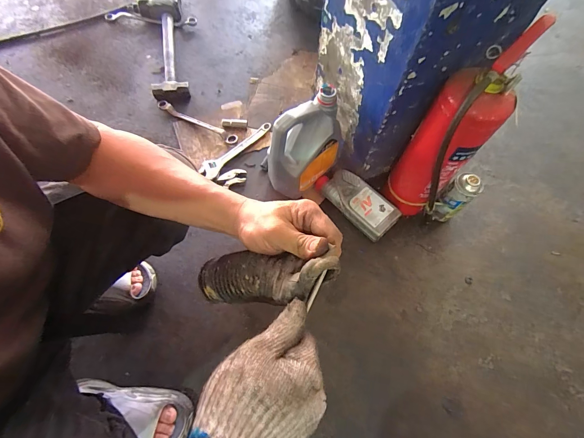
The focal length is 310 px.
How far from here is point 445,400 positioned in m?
0.703

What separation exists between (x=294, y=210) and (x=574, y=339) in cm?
87.6

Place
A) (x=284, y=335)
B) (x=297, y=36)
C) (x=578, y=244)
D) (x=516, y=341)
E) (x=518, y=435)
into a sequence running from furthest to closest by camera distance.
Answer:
1. (x=297, y=36)
2. (x=578, y=244)
3. (x=516, y=341)
4. (x=518, y=435)
5. (x=284, y=335)

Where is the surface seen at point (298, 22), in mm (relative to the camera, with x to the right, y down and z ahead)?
(26, -774, 1224)

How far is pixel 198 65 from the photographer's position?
1127 millimetres

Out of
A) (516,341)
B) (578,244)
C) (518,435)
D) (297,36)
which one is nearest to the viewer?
(518,435)

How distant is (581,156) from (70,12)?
1943mm

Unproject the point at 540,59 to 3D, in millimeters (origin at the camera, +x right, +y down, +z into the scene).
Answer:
(916, -590, 1146)

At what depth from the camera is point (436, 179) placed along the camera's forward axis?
716 millimetres

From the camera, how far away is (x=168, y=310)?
79.2cm

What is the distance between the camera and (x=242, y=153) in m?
0.960

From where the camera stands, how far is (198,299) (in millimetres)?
802

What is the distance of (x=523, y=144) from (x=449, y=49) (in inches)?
27.11

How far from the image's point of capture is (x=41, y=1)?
1.273 meters

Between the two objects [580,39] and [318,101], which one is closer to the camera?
[318,101]

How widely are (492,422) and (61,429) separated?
813 millimetres

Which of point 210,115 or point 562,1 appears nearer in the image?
point 210,115

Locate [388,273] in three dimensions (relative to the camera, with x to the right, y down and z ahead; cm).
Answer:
(25.2, 14.2, 81.4)

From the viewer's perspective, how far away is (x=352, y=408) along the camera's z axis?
0.699 m

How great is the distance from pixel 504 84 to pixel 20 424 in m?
0.805

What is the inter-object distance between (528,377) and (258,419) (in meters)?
0.813

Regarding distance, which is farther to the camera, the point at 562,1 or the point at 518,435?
the point at 562,1

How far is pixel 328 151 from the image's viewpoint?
2.609 feet
